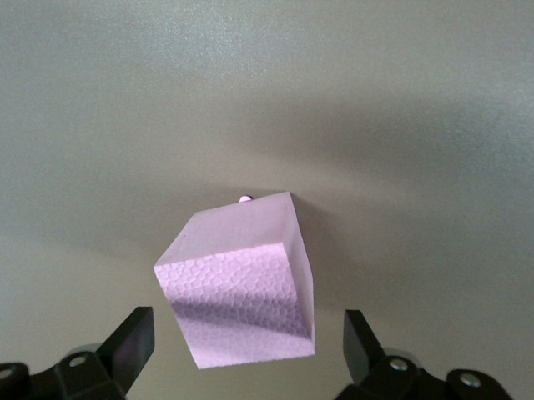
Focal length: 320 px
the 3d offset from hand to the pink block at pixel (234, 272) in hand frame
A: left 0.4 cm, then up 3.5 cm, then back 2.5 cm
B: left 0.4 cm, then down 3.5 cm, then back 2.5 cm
A
